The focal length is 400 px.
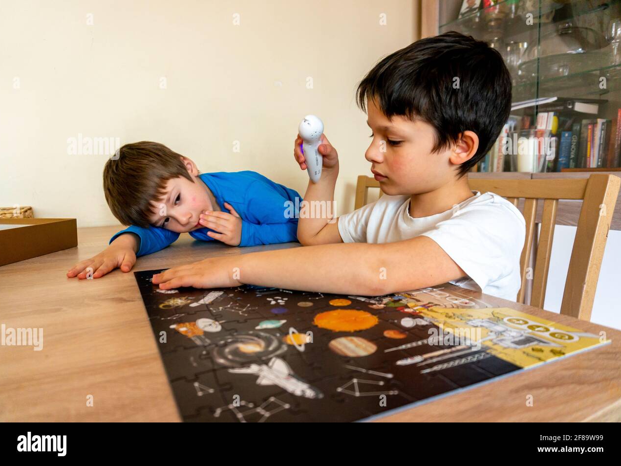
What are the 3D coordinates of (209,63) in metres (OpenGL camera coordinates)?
(-0.36, 0.60, -1.40)

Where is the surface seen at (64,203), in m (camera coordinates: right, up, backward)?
(-0.80, 0.10, -1.29)

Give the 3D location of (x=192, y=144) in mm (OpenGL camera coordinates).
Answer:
(-420, 314, -1409)

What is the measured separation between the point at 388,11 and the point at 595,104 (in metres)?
0.91

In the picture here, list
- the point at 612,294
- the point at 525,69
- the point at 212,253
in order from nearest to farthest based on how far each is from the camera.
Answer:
1. the point at 212,253
2. the point at 612,294
3. the point at 525,69

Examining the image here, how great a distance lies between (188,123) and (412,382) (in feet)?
4.30

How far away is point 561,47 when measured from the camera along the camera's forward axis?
152 centimetres

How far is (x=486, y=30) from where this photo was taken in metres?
1.70

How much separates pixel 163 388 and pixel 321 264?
0.27 meters

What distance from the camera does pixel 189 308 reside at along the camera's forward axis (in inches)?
18.8

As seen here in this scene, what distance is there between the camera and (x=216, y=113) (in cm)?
143

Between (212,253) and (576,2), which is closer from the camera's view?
(212,253)

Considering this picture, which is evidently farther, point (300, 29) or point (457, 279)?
point (300, 29)

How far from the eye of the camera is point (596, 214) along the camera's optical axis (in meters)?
0.70

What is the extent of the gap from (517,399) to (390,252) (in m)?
0.28

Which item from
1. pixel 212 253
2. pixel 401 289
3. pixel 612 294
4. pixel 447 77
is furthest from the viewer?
pixel 612 294

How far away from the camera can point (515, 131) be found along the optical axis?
1.61 m

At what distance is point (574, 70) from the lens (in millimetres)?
1497

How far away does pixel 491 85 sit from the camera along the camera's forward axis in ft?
2.36

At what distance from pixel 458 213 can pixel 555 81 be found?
4.12 ft

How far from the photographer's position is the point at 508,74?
76cm

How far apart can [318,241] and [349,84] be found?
3.09ft
